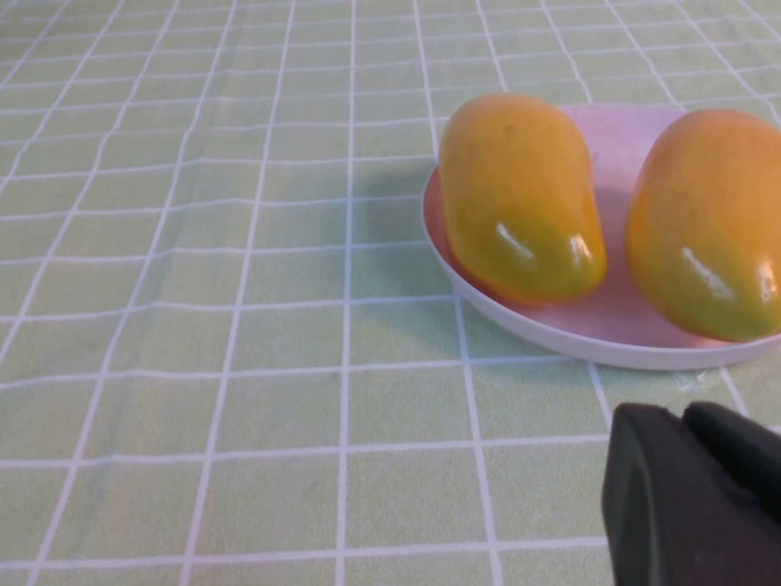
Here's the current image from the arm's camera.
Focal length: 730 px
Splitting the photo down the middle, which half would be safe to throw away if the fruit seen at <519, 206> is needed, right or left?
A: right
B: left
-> B
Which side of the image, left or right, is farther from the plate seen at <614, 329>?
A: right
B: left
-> B
